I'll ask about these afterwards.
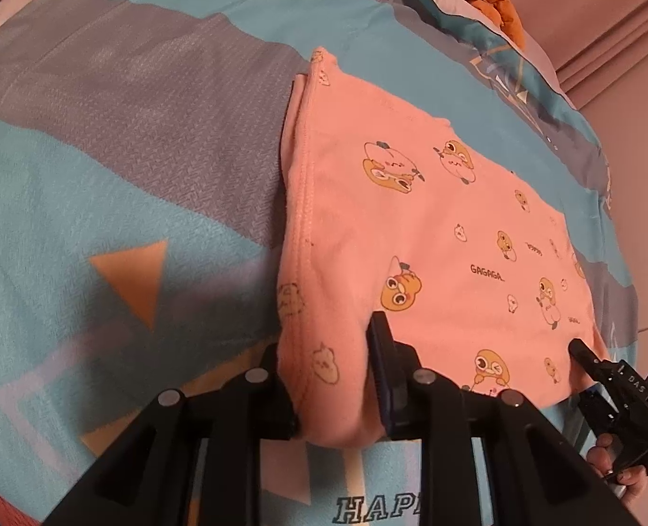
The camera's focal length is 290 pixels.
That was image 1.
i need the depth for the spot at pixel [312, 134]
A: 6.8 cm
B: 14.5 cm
B: 14.5 cm
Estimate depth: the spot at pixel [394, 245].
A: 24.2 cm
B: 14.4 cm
B: 14.4 cm
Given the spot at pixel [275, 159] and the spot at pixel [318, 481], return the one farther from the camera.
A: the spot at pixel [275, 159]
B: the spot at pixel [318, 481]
A: the spot at pixel [275, 159]
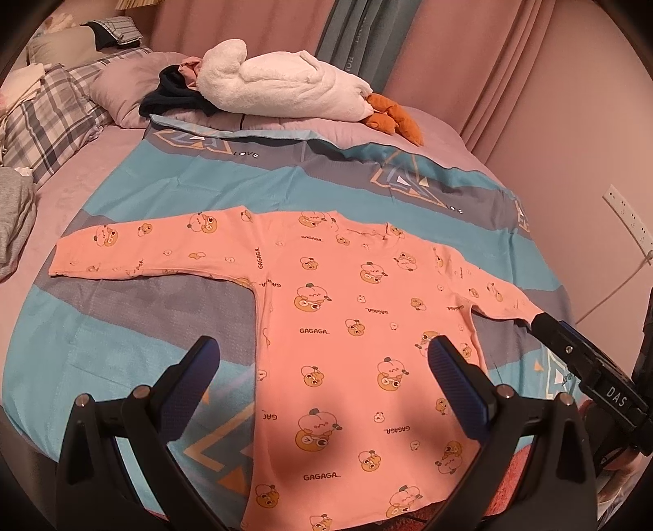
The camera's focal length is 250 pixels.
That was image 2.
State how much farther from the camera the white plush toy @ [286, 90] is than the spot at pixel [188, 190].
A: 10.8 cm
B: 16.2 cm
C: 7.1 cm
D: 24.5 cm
A: 10.8 cm
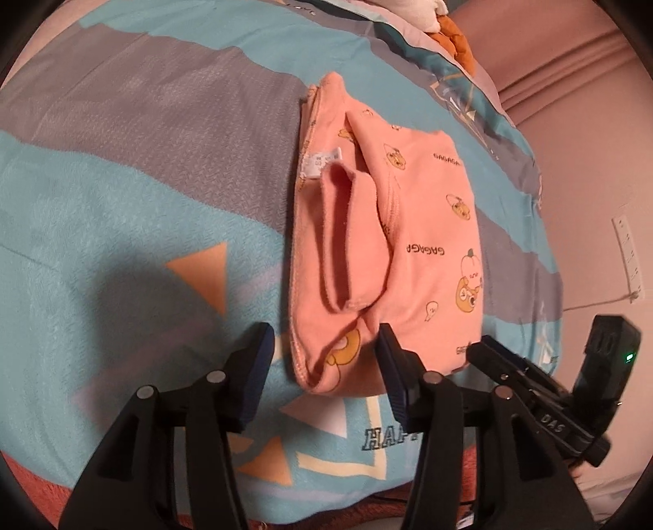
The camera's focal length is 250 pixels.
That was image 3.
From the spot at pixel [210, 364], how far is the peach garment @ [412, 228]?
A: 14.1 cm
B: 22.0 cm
A: 14.1 cm
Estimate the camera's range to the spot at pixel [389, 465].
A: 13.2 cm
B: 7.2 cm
A: 13.2 cm
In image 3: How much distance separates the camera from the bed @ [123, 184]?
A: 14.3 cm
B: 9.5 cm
B: 9.5 cm
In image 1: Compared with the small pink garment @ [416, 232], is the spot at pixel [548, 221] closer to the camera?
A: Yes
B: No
B: No
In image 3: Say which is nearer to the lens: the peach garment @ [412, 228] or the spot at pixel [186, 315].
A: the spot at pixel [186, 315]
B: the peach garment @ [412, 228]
A: the spot at pixel [186, 315]
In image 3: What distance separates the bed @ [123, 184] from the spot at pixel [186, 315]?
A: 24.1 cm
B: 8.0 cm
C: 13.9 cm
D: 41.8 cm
B: 8.0 cm
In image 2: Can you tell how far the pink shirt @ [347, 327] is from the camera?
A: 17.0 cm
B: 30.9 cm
B: 30.9 cm
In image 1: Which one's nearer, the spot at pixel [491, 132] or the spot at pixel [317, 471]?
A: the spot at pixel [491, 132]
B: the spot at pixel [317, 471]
B: the spot at pixel [317, 471]
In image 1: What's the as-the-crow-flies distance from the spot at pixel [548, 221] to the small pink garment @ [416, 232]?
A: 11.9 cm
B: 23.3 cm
B: 23.3 cm
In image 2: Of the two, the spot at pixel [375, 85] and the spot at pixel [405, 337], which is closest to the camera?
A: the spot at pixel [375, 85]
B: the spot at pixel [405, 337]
B: the spot at pixel [405, 337]
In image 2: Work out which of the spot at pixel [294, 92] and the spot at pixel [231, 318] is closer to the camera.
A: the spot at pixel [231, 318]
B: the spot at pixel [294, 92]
A: the spot at pixel [231, 318]
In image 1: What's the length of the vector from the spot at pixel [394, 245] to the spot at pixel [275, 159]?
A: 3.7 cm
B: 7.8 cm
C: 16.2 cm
B: 7.8 cm
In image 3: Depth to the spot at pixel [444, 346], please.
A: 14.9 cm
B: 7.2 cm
A: 14.9 cm
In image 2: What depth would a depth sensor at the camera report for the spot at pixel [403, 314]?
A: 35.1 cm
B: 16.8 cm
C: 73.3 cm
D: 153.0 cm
A: 35.1 cm
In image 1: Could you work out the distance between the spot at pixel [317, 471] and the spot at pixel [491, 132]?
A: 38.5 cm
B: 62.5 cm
A: 38.5 cm
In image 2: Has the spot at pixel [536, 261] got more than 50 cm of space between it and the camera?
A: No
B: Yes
B: Yes
